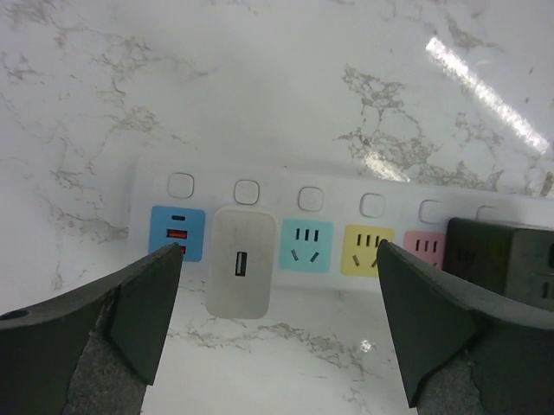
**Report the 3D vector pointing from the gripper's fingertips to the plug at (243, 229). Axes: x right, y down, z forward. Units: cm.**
-1.7, -0.8, 1.7

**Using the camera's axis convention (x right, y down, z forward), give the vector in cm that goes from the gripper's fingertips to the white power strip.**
8.4, -1.9, 8.0

